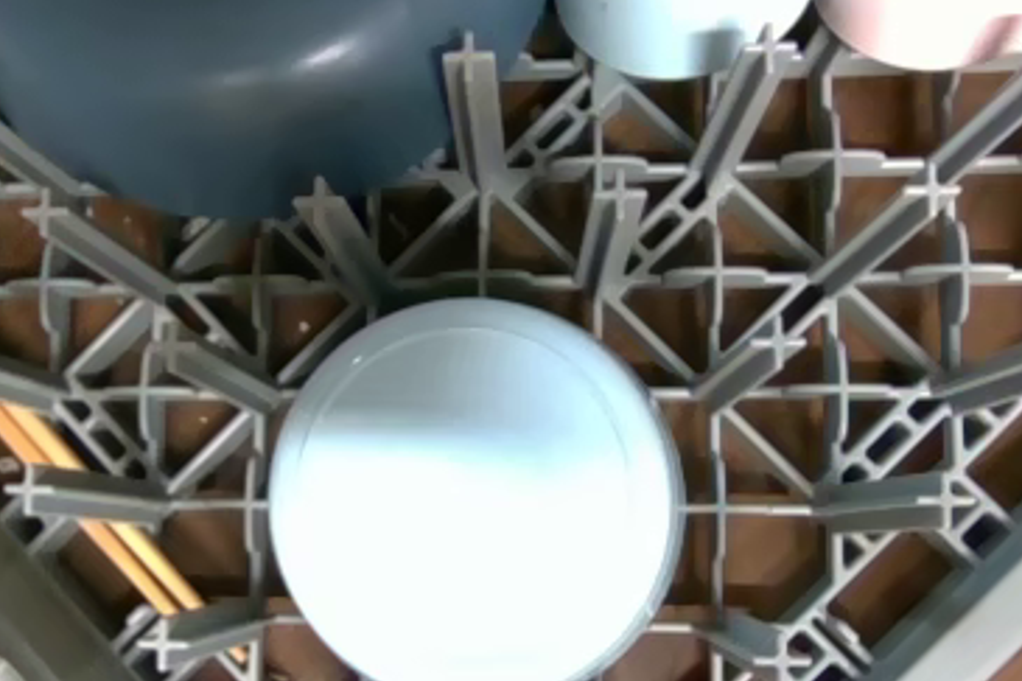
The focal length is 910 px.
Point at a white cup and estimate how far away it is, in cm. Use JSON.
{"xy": [662, 23], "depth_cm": 24.8}
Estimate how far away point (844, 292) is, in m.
0.28
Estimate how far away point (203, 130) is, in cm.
23.8
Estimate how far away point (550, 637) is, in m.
0.22
